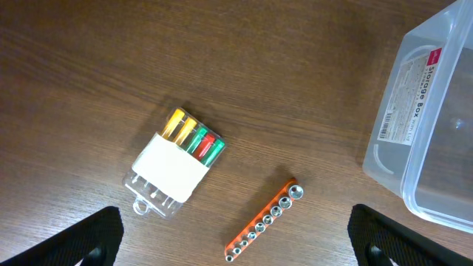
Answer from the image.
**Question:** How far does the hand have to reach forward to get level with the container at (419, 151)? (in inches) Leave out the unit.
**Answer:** 3.2

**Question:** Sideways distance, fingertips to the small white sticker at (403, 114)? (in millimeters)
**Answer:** right by 147

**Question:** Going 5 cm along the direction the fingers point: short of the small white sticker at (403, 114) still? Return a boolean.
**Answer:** True

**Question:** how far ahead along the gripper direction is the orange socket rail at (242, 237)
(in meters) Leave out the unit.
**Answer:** 0.123

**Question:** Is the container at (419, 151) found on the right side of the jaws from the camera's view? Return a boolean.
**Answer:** True

